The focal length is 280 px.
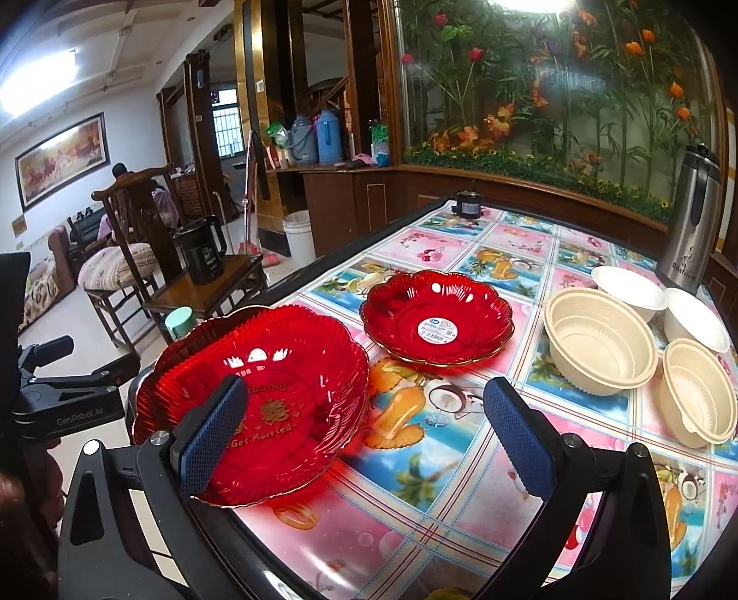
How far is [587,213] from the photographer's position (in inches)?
36.72

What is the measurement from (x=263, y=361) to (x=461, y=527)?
0.23m

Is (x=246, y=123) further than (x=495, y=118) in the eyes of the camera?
Yes

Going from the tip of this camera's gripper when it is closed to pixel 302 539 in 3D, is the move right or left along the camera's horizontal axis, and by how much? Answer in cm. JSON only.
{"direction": "left", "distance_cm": 4.1}

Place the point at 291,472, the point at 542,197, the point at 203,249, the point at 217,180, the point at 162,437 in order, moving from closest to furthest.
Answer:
the point at 162,437
the point at 291,472
the point at 203,249
the point at 542,197
the point at 217,180

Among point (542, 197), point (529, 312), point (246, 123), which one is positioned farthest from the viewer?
point (246, 123)

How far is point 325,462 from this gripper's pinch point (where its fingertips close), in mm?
63

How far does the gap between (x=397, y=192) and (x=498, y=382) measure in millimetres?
1558

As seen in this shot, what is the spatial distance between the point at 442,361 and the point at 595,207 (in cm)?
124.3

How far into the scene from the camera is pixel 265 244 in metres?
2.36

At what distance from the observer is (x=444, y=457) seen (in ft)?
0.60

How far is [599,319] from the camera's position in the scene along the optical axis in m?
0.25

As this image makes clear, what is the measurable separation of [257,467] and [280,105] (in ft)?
7.46

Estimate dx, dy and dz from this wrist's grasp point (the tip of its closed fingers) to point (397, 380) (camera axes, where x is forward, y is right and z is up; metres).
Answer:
(0.121, 0.028, -0.034)

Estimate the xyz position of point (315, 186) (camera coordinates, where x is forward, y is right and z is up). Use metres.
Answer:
(1.648, -0.311, 0.717)

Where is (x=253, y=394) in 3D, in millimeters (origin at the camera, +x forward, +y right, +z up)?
(239, -103, -86)

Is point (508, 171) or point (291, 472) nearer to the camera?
point (291, 472)

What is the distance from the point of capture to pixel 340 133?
4.960 feet

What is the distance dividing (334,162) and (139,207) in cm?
115.0

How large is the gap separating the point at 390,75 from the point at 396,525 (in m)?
1.69

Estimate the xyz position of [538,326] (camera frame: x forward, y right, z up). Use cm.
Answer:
(28.9, 20.3, -2.9)

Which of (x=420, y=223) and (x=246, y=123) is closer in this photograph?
(x=420, y=223)

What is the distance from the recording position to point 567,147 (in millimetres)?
915

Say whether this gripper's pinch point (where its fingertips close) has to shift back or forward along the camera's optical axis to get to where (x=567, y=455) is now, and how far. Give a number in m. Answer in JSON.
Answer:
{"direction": "back", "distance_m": 0.073}

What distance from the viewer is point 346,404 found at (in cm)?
20.1

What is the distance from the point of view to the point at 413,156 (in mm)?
1400

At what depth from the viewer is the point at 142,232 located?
871 millimetres
